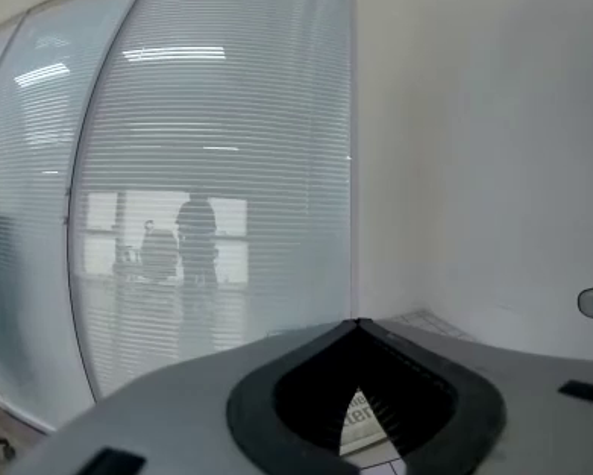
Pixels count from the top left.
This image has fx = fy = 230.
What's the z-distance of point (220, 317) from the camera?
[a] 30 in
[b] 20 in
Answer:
[a] 30 in
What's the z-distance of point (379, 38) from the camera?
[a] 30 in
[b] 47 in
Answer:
[a] 30 in
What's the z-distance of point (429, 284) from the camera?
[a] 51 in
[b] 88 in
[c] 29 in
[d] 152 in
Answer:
[c] 29 in
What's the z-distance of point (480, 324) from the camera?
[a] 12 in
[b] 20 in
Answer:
[b] 20 in
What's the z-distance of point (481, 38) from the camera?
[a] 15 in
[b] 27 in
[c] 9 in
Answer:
[a] 15 in
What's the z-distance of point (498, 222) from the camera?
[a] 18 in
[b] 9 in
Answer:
[a] 18 in
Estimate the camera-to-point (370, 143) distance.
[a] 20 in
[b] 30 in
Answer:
[b] 30 in
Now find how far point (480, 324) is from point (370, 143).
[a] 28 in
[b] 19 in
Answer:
[a] 28 in
